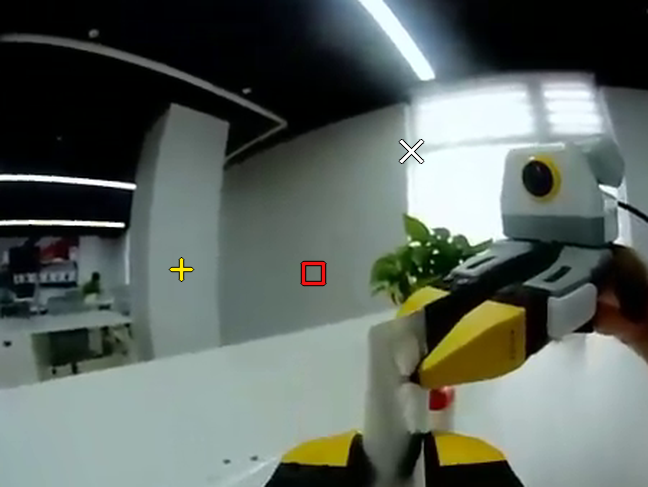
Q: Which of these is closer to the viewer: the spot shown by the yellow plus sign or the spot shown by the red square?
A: The spot shown by the yellow plus sign, by the look of it.
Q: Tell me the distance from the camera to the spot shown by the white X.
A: Somewhere near 2.50 m.
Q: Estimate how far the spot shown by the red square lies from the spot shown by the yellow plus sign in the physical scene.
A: About 1.26 m, straight-line.
